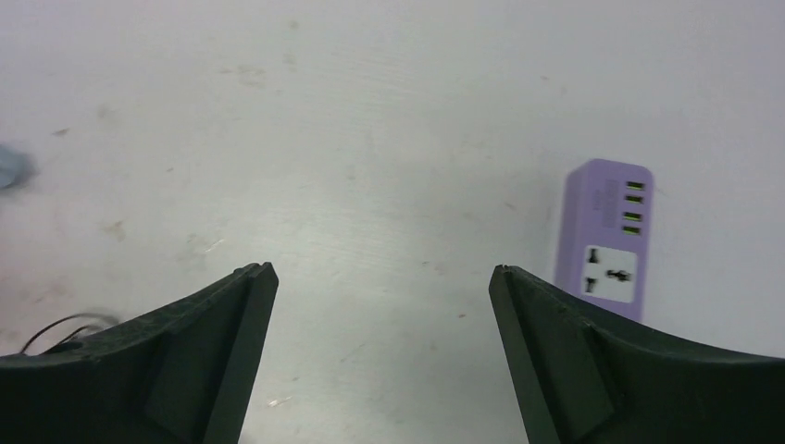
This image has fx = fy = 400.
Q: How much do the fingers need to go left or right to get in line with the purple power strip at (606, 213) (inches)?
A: 5.9 inches to the right
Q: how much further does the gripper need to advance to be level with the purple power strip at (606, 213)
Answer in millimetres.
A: around 96 millimetres
